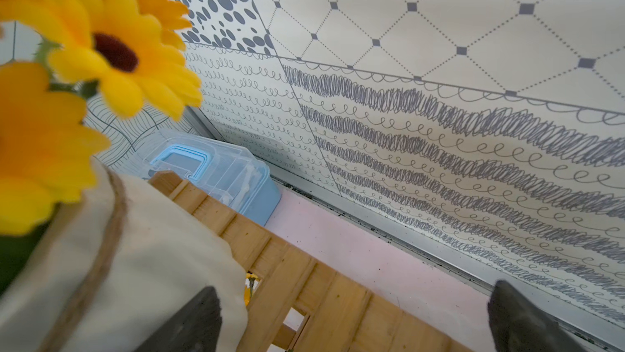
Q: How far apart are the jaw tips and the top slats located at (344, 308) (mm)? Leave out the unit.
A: 28
